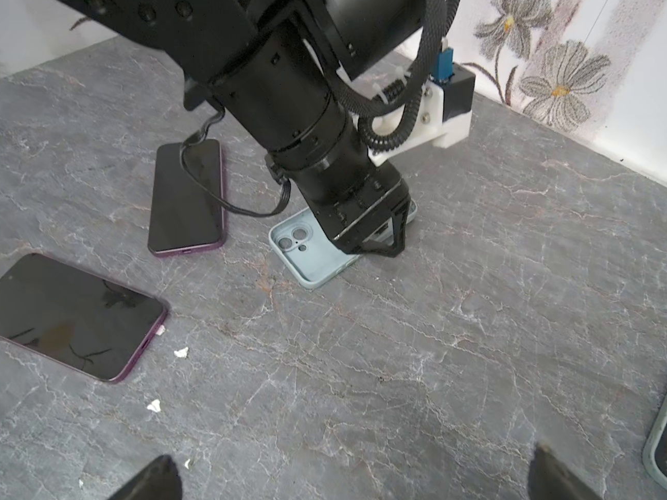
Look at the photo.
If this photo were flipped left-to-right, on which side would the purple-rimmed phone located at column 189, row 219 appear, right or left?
right

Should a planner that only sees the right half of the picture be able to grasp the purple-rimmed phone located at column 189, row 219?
no

